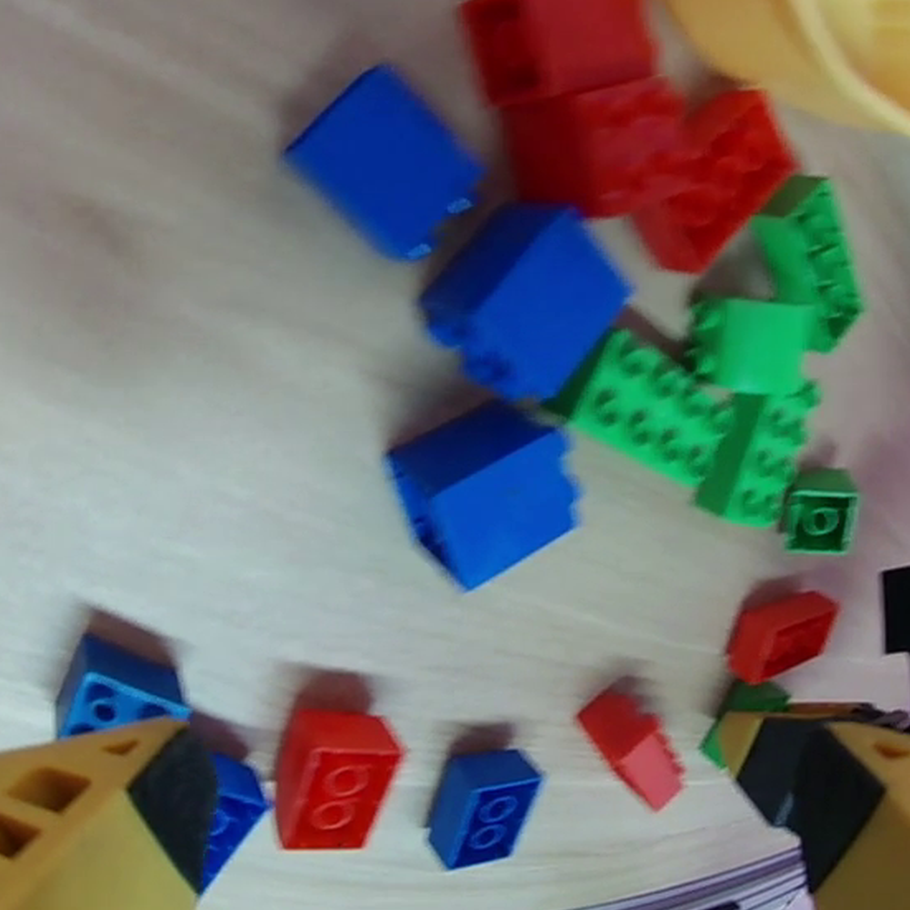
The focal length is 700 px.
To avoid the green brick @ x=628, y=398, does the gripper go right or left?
left
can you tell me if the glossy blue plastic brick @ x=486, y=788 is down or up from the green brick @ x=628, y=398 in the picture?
down
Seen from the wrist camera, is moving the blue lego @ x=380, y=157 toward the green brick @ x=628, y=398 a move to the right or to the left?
right
